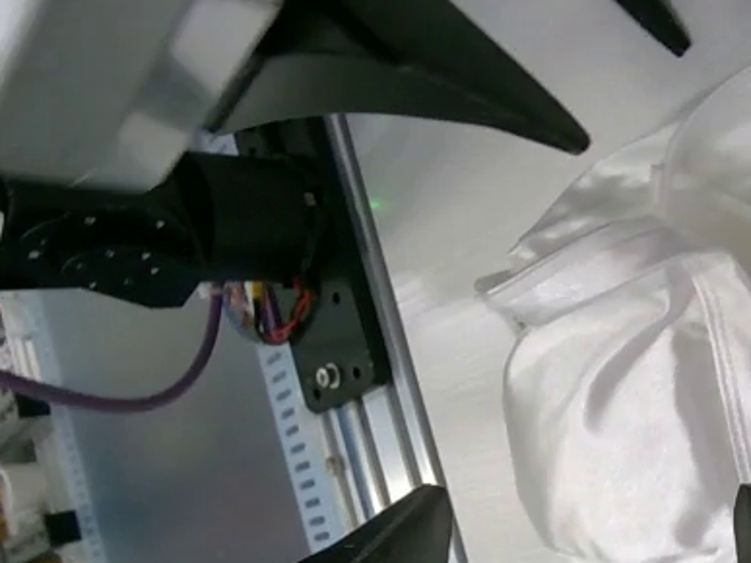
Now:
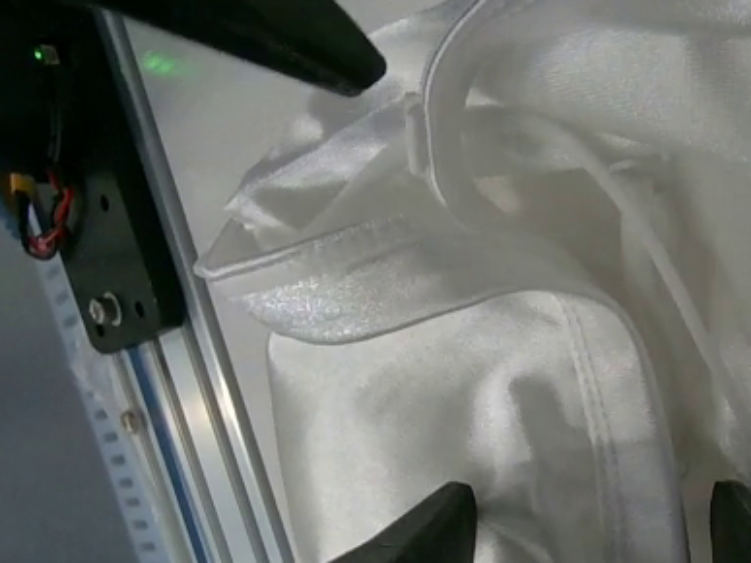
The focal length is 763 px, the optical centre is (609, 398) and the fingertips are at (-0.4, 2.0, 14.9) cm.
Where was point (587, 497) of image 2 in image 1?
[719, 413]
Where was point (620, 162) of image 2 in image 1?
out of view
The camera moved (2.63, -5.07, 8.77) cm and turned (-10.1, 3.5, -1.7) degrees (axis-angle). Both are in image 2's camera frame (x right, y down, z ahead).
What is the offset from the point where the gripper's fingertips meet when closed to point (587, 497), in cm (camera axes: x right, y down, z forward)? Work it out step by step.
Match in image 1: (719, 413)
Lens distortion: small
Without the rotation = (719, 413) rotated by (10.1, -3.5, 1.7) degrees = (674, 280)
Parallax in y = 280 - 497 = -217 px
Pixels from centre = 280 - 398 = -118 px
Depth = (focal length * move down - pixels from centre * move ahead) / parallax = (763 * (-5.07) - (-118) * 8.77) / (-217) = (-3868.41 - (-1034.86)) / (-217) = -2833.55 / (-217) = 13.1 cm
Right of the camera = (x - centre x) * depth / focal length = (587 - 609) * 13.1 / 763 = -0.4 cm
Down from the camera = (y - centre y) * depth / focal length = (497 - 398) * 13.1 / 763 = 1.7 cm
Offset = (right, down, depth) - fingertips = (-0.4, 1.7, 13.1) - (-0.4, 2.0, 14.9) = (0.0, -0.3, -1.8) cm
If I closed now, would that point be between the fingertips? maybe
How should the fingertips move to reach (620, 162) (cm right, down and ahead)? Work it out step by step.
Match in image 1: out of view, so can't triangulate
Depth by eye ≈ 12.9 cm
Right of the camera = (x - centre x) * depth / focal length = (620 - 609) * 12.9 / 763 = 0.2 cm
Down from the camera = (y - centre y) * depth / focal length = (162 - 398) * 12.9 / 763 = -4.0 cm
Offset = (right, down, depth) - fingertips = (0.2, -4.0, 12.9) - (-0.4, 2.0, 14.9) = (0.6, -6.0, -2.0) cm
If I closed now, would that point be between the fingertips? no
